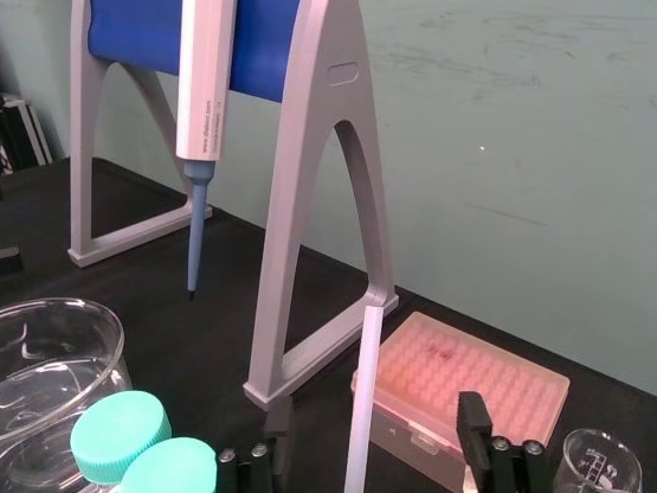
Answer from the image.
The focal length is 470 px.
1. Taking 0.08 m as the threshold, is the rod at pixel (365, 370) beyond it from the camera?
yes
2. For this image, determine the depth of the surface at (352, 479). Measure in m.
0.166 m
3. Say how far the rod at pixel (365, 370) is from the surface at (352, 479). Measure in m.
0.039 m
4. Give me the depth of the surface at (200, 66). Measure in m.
0.288 m
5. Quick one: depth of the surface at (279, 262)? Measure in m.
0.298 m
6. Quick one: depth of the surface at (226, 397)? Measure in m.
0.350 m
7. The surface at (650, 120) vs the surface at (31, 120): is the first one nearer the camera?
yes
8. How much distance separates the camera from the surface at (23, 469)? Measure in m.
0.194 m
